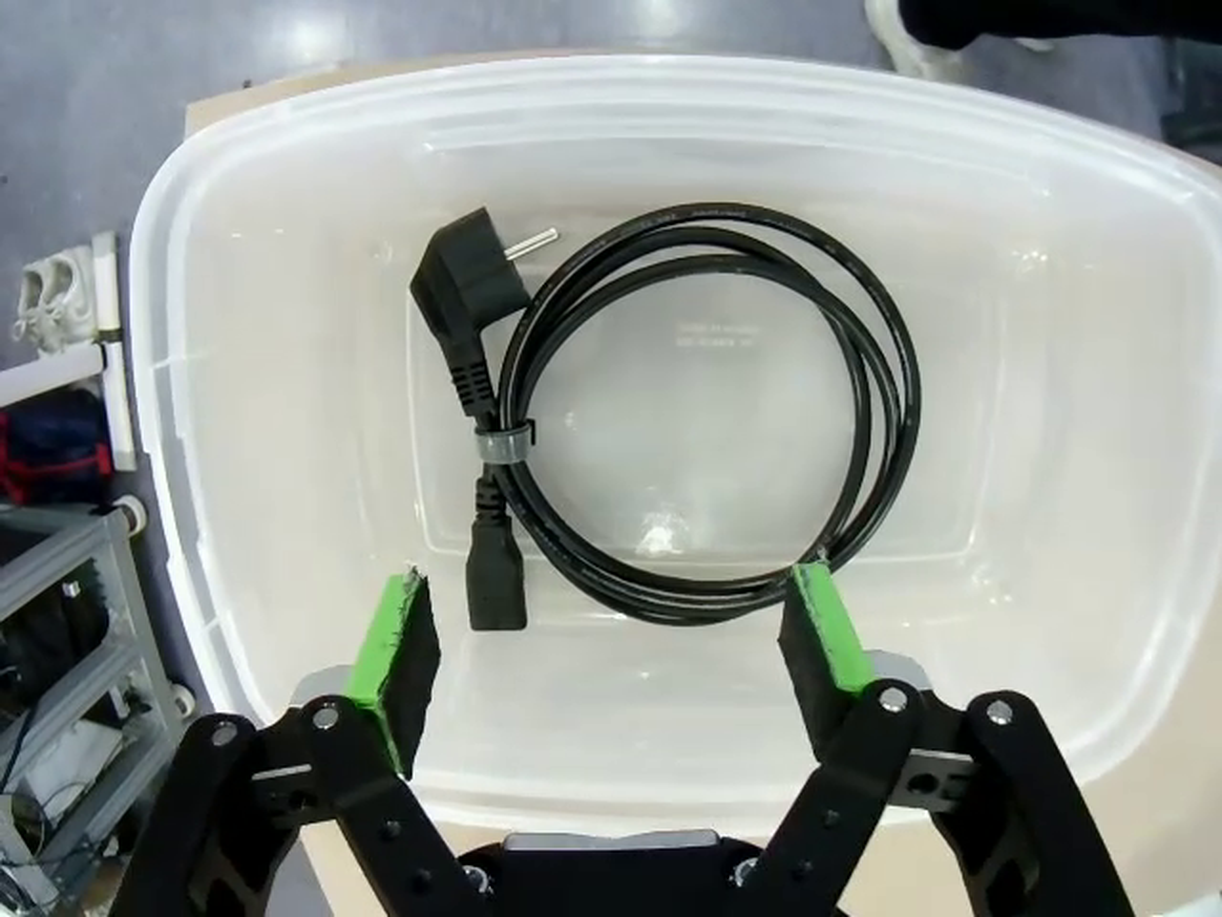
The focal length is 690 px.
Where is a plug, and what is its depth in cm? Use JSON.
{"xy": [493, 562], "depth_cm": 26.2}
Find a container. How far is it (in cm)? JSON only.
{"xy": [1041, 243], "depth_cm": 22.3}
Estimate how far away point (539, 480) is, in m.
0.27
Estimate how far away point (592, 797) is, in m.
0.20
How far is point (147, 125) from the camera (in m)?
1.06
